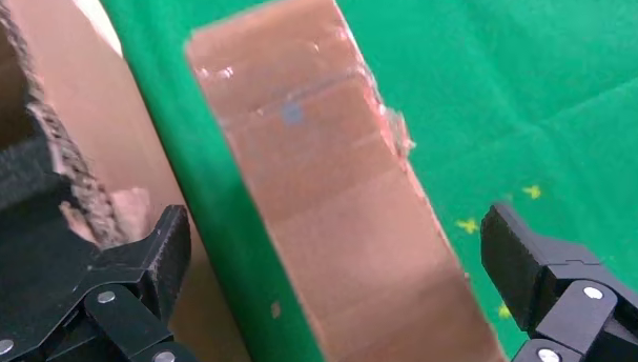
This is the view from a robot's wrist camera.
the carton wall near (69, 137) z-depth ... 18.1 centimeters
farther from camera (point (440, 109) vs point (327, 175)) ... Point (440, 109)
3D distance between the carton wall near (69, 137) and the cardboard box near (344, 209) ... 11.8 centimeters
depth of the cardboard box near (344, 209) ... 14.5 centimeters
